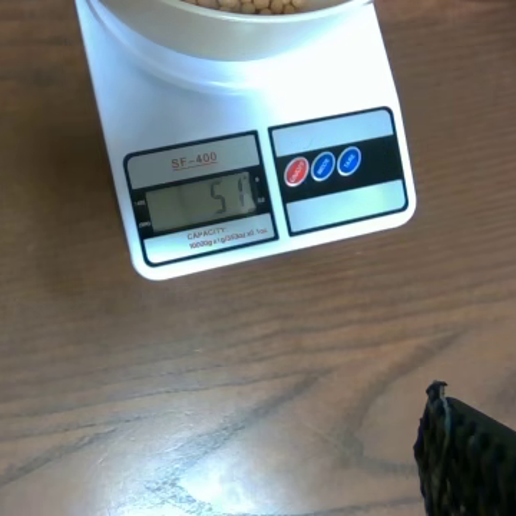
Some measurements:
**Question:** How far should the jaws open to grab the display seen at column 209, row 199, in metres?
**Answer:** 0.019 meters

**Question:** Actual length of the display seen at column 209, row 199, please. (Unit: metres)
**Answer:** 0.050 meters

**Question:** distance from the small white digital scale seen at column 258, row 151 to the bowl seen at column 207, row 33, in metres?
**Answer:** 0.075 meters

**Question:** Out of the small white digital scale seen at column 258, row 151 and the bowl seen at column 207, row 33, which one is the farther away?
**Answer:** The small white digital scale

